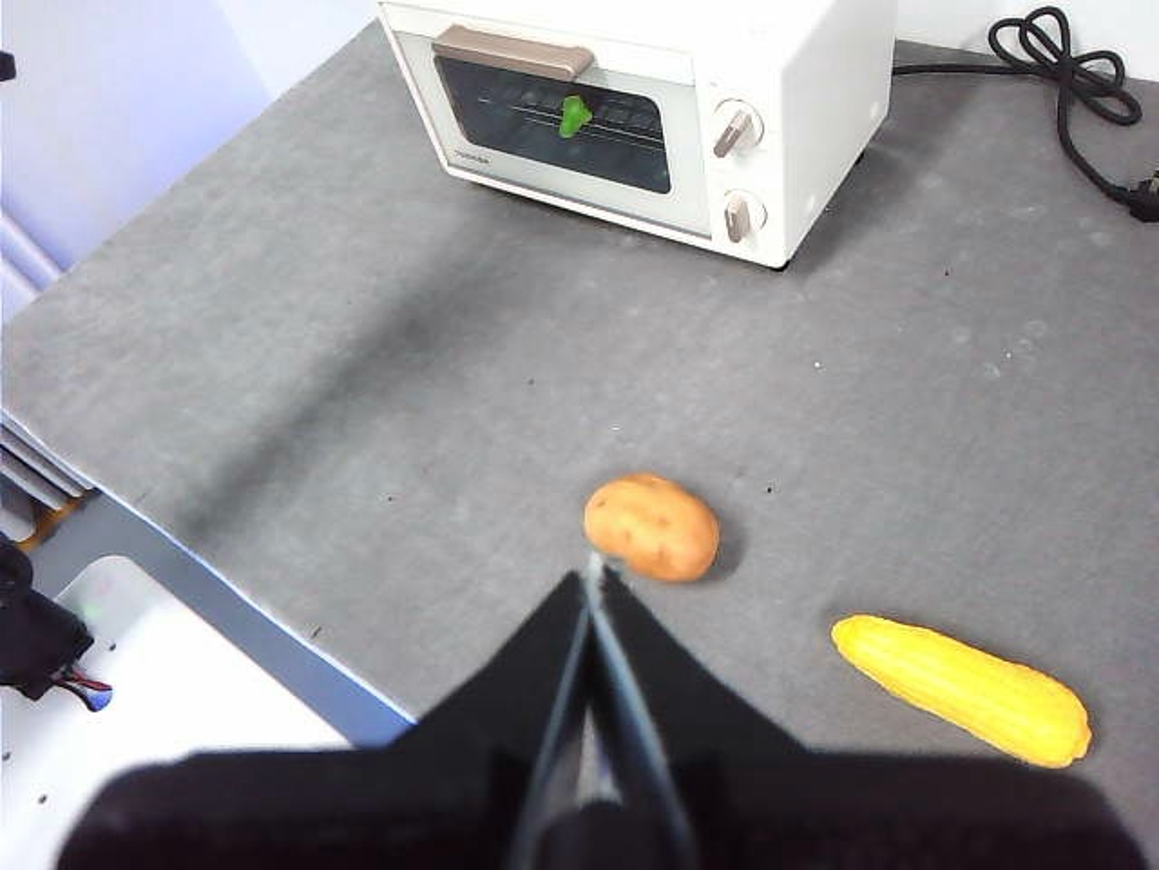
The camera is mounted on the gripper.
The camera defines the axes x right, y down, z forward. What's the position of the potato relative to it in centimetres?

[3.0, 5.4, 50.9]

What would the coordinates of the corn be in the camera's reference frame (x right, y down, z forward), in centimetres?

[21.8, 14.3, 42.4]

